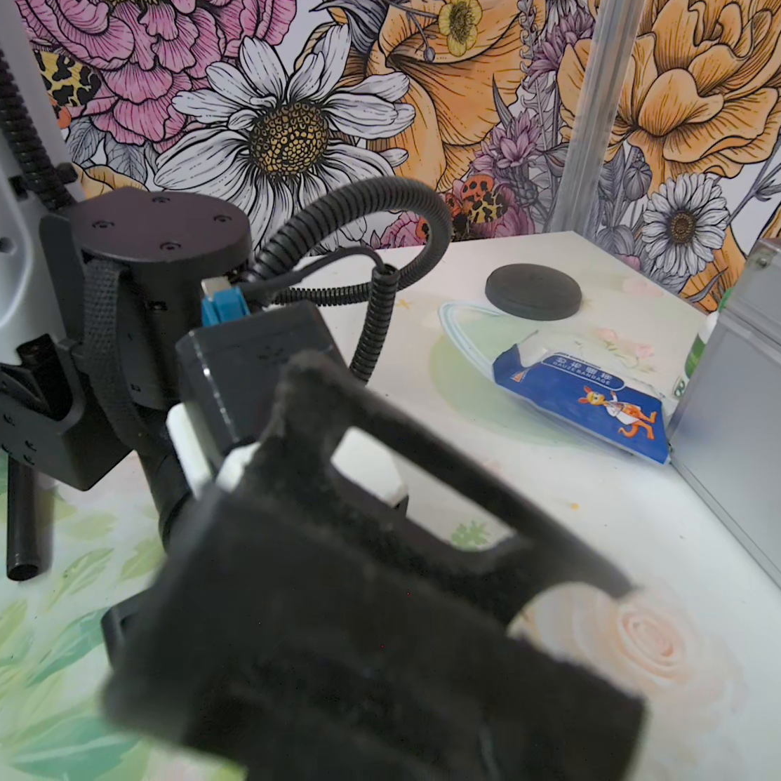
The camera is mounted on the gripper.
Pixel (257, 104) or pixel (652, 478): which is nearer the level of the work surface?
pixel (652, 478)

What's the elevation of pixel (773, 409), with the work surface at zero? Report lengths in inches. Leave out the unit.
3.5

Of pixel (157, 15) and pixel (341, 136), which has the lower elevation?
pixel (341, 136)

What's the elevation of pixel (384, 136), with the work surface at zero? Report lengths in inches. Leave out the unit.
4.8

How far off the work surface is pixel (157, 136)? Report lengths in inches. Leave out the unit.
5.1

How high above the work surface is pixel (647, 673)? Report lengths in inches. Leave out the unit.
0.0

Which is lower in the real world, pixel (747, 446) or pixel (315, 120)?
pixel (747, 446)

